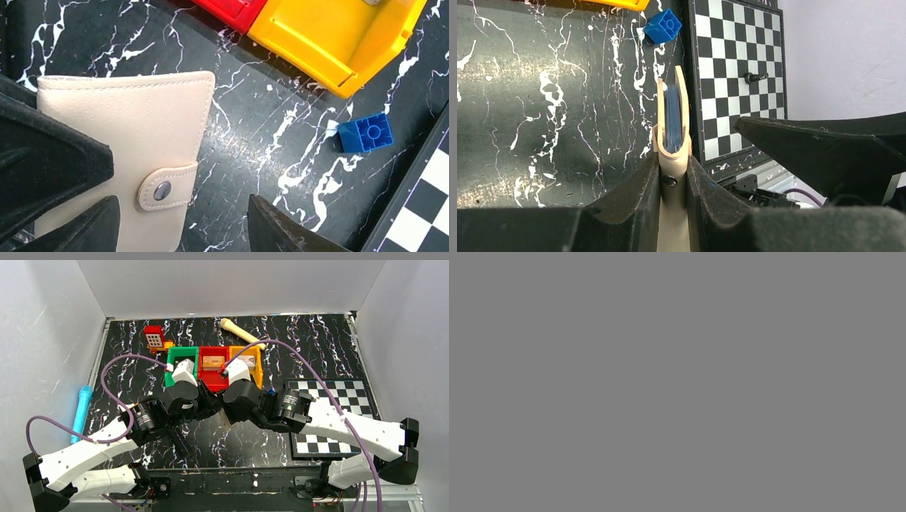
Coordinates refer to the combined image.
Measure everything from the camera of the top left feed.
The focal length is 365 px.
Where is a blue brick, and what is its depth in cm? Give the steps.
Pixel: (363, 134)
Edge pixels: (360, 119), (369, 151)
Apparent span = √((369 − 360)² + (151 − 119)²) = 33 px
Actual span ≈ 3.4 cm
Distance from the camera = focal length × actual span / apparent span = 365 × 3.4 / 33 = 37.6 cm
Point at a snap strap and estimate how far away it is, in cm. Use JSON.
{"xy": [163, 189], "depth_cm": 16.2}
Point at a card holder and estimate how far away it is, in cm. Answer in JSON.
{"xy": [132, 154], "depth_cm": 14.3}
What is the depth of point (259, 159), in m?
0.384
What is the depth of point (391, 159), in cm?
39.2
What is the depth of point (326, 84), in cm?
35.8
